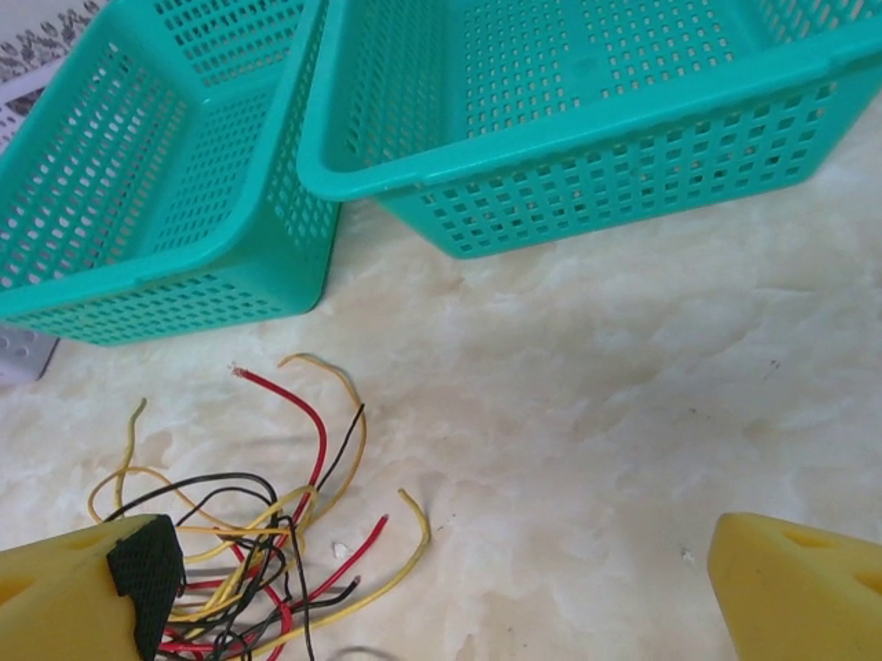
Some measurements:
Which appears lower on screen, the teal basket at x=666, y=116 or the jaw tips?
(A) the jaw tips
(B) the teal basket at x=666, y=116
A
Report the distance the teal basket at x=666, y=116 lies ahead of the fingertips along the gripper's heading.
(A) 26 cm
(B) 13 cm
B
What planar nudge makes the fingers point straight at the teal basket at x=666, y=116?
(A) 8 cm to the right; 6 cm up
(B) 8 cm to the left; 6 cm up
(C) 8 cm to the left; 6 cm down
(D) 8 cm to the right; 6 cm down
A
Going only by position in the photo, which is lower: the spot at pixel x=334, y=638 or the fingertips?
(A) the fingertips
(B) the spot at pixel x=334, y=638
B
